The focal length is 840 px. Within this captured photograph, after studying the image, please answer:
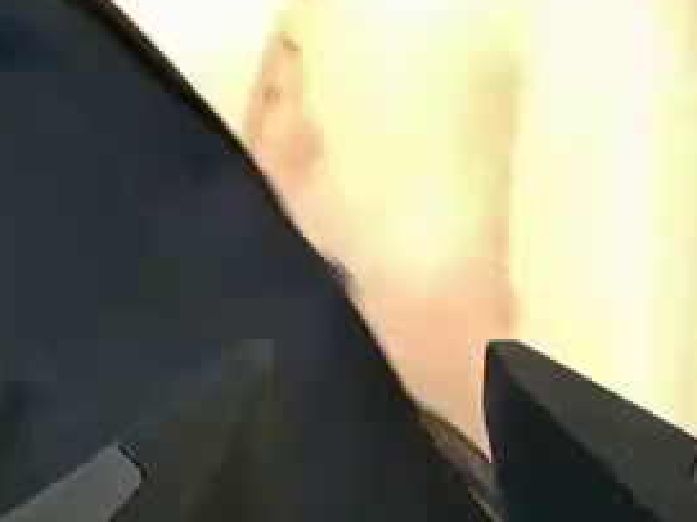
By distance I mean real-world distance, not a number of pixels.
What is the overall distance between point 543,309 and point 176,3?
17.4 centimetres

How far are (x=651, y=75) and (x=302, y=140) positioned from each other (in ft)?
0.442

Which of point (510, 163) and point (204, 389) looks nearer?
point (204, 389)

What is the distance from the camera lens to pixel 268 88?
0.300 meters

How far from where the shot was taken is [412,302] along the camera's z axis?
28.2cm

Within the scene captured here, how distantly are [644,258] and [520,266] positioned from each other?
4.4 centimetres

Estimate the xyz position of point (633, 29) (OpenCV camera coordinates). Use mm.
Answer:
(109, -89, 321)

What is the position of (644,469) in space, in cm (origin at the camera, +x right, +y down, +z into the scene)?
(2.5, 1.8, 7.3)

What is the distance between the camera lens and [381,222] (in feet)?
0.948

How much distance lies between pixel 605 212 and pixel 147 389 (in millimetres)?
176

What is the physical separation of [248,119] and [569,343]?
0.135 m

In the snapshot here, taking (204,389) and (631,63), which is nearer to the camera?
(204,389)

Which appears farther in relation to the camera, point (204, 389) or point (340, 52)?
point (340, 52)

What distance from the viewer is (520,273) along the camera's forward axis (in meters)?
0.288

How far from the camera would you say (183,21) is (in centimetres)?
30.5

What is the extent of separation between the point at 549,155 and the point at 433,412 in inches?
4.03

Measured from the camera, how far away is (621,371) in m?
0.281

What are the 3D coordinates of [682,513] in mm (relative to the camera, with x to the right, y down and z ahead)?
(26, 19, 66)

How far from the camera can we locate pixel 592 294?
0.288 metres

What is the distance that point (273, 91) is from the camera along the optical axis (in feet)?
0.984

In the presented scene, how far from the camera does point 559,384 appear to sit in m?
0.093
